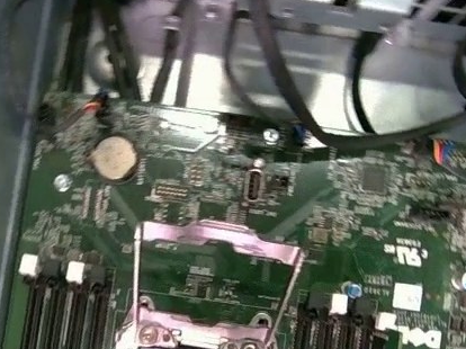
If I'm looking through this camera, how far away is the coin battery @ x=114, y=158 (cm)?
The distance between the lens and the coin battery @ x=114, y=158 is 20.6 centimeters.
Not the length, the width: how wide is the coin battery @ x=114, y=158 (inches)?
For the coin battery @ x=114, y=158, the width is 0.8 inches.
